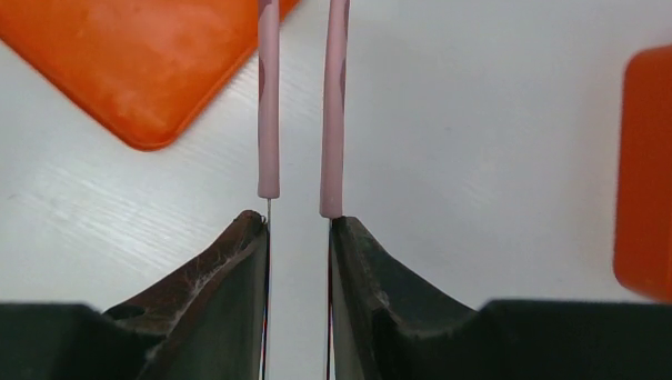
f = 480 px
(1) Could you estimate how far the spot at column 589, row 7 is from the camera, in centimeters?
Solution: 35.0 centimeters
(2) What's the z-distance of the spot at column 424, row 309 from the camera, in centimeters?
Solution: 7.5 centimeters
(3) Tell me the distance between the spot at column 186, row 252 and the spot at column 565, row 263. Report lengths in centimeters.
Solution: 28.1 centimeters
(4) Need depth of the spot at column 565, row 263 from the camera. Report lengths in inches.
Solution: 14.7 inches
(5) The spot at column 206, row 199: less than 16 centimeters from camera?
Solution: No
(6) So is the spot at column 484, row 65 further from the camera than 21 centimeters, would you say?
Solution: Yes
